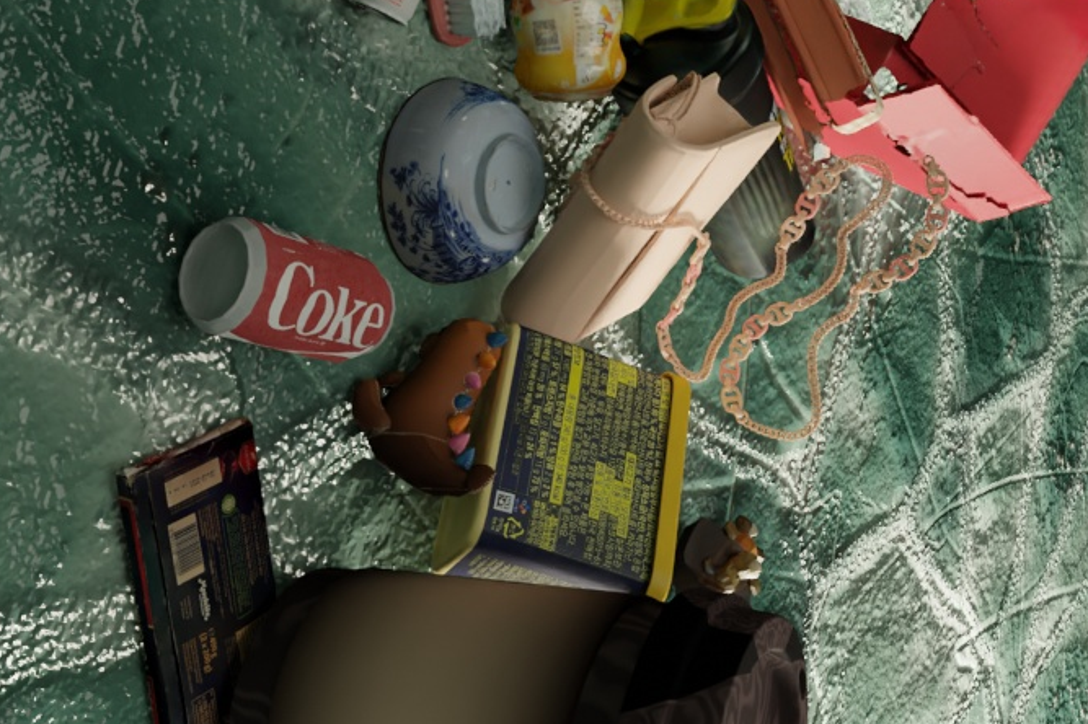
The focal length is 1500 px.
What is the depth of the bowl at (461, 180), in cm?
79.6
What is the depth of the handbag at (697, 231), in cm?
79.7
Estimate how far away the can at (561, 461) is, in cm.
78.3
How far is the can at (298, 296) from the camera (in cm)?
68.9
